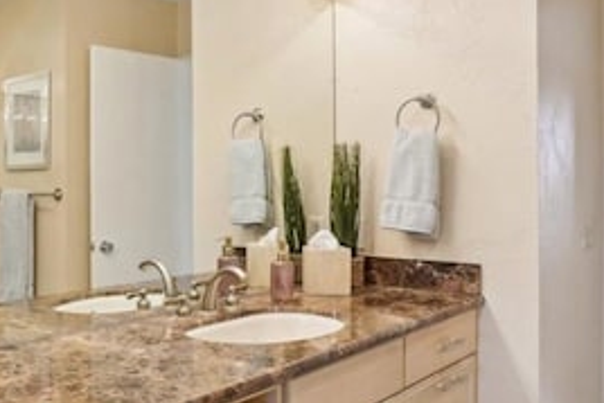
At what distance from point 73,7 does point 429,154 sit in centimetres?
126

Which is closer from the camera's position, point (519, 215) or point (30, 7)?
point (30, 7)

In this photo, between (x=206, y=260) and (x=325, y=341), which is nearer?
(x=325, y=341)

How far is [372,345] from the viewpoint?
1.81 m

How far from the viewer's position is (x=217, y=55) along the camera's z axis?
2.31 meters

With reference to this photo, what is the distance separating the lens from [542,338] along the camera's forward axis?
2.39 m

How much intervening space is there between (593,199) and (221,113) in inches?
63.2

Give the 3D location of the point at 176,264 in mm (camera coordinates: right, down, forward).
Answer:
(-401, 198, 2160)

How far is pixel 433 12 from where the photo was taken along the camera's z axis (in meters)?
2.51

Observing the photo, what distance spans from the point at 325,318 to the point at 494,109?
0.92 meters

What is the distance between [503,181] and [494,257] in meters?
0.26

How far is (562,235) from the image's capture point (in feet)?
8.51

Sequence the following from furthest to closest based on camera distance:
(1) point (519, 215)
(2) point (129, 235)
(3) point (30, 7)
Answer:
(1) point (519, 215) → (2) point (129, 235) → (3) point (30, 7)

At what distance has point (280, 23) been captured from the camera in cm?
260

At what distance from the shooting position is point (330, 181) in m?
2.67

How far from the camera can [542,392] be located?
2.40 meters

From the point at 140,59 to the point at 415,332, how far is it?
3.69ft

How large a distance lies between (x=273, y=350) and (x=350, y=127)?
4.09 ft

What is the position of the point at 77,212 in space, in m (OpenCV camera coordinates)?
(-0.61, 0.03, 1.82)

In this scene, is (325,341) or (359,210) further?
(359,210)

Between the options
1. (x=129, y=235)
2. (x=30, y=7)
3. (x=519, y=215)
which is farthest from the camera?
(x=519, y=215)

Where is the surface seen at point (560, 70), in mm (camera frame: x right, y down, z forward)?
(884, -459, 2553)

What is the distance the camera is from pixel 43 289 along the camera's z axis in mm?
1720
